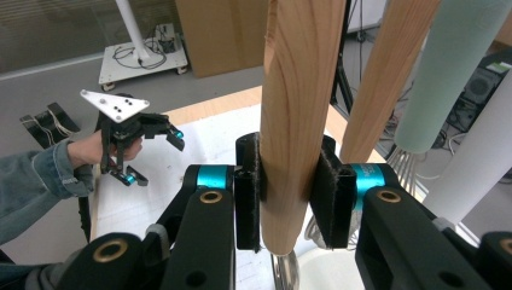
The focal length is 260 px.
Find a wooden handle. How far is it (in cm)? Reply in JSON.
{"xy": [304, 23], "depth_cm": 6.3}
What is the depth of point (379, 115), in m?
0.134
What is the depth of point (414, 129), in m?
0.155
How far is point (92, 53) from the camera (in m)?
2.378
